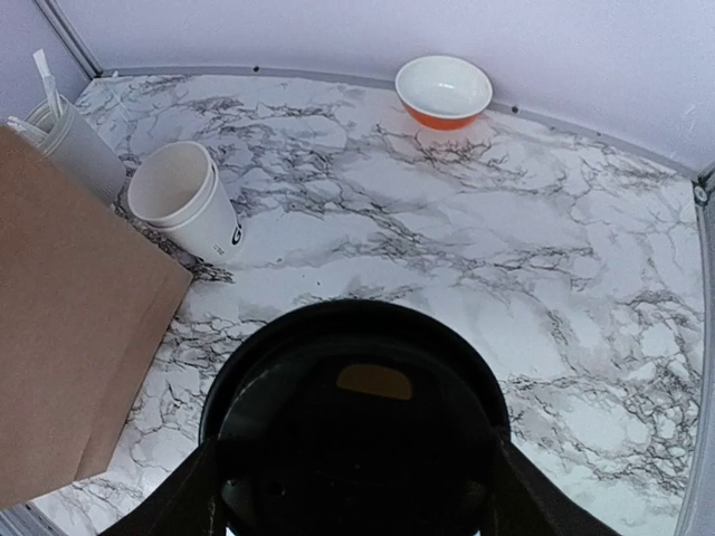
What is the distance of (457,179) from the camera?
0.430m

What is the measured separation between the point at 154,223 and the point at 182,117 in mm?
303

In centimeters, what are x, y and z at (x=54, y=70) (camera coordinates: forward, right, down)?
(57.4, -61.9, -40.8)

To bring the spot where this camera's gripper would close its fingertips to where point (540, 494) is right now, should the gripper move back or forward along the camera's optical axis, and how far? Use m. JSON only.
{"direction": "back", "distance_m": 0.031}

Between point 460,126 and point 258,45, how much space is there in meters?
0.344

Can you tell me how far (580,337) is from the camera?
342 mm

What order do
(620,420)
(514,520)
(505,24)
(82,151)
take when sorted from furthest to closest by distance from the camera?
(82,151)
(505,24)
(620,420)
(514,520)

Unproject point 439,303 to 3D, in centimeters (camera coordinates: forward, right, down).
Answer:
(37.5, 9.0, 3.8)

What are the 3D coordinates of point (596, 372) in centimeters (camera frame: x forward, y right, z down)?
(32.6, 25.1, 10.9)

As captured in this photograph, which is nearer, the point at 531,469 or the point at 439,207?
the point at 531,469

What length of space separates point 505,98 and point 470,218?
0.210 m

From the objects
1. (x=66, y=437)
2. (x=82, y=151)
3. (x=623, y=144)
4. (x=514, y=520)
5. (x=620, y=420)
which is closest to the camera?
(x=514, y=520)

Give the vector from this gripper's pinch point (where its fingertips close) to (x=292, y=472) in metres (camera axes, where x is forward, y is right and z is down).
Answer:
(-0.007, -0.015, 0.000)

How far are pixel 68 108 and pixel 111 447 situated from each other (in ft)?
1.330

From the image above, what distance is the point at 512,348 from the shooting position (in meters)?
0.348

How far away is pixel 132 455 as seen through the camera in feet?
1.120

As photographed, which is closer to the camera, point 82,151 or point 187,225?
point 187,225

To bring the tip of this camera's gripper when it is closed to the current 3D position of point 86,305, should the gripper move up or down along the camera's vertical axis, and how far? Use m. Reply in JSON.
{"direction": "up", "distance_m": 0.021}

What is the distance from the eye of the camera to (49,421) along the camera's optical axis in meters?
0.226

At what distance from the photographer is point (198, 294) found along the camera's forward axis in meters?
0.408

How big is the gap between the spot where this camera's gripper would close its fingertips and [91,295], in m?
0.250

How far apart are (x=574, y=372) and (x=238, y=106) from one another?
0.550m

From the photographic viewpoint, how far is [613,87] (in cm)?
37.9

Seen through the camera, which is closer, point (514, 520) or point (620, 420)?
point (514, 520)

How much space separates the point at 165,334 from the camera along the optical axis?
392mm

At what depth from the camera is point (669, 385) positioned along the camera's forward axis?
30.5 centimetres

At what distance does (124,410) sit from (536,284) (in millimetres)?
458
